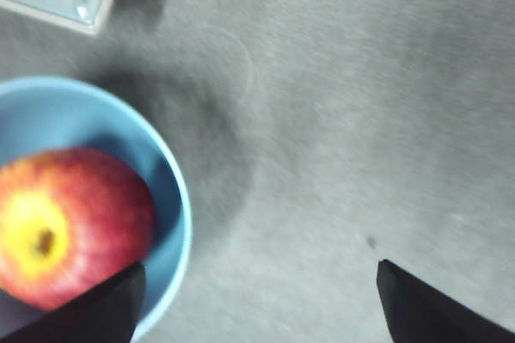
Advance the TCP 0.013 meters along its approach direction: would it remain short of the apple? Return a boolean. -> true
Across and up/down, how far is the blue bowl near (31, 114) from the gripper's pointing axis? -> 0.111 meters to the left, 0.034 meters up
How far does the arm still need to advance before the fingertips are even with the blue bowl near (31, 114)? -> 0.082 meters
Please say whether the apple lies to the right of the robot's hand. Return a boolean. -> false
